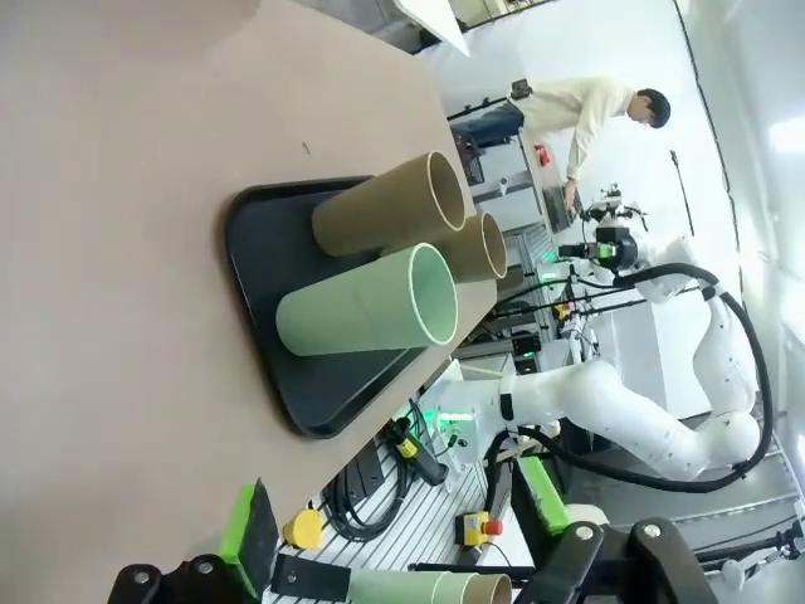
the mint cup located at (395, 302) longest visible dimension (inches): 6.7
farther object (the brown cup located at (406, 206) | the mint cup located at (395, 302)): brown cup
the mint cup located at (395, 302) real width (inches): 2.8
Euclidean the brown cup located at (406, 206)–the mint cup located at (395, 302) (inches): 5.0
